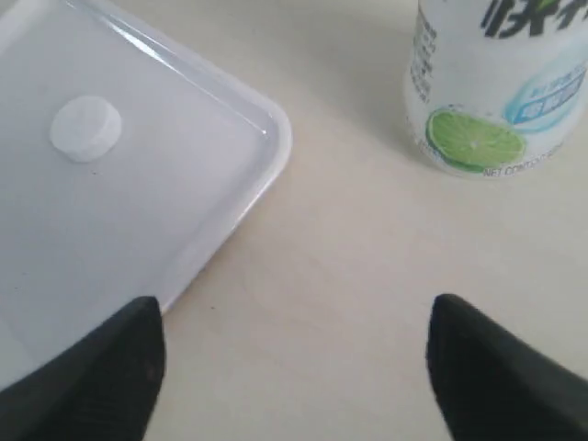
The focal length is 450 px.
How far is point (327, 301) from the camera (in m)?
0.196
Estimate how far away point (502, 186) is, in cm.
19.3
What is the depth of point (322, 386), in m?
0.183
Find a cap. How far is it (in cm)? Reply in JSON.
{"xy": [86, 128], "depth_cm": 26.7}
